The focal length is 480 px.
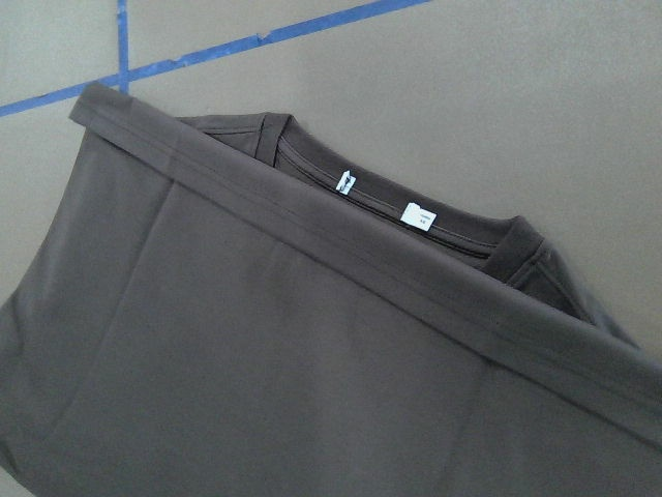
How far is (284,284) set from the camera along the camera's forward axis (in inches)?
12.69

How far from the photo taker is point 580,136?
0.273m

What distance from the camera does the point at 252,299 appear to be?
328 mm

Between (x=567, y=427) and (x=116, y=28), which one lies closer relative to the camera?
(x=567, y=427)

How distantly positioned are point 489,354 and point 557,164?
0.383ft

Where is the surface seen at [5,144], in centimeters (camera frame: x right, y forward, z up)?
(-30.0, 43.7, 9.4)

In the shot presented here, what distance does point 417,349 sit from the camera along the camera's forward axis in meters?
0.289

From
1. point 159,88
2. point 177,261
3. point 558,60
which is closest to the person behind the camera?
point 558,60

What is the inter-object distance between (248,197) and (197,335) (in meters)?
0.104

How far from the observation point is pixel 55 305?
0.383 meters

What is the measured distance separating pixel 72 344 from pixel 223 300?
137 mm

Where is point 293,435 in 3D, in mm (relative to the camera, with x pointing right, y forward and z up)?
(-25, 303, -119)

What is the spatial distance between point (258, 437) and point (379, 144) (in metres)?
0.207

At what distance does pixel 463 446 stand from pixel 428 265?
0.106 metres

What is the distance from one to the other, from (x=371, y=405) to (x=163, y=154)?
236mm

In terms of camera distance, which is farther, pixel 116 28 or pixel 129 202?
pixel 116 28

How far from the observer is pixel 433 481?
10.81 inches

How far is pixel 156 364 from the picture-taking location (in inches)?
13.48

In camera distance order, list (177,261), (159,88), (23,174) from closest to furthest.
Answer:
1. (177,261)
2. (159,88)
3. (23,174)

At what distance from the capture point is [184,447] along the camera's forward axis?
1.076ft

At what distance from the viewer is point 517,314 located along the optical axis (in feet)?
0.879

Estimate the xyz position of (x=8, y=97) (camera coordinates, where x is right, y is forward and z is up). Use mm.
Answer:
(-300, 442, 138)

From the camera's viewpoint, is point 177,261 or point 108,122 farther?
point 108,122
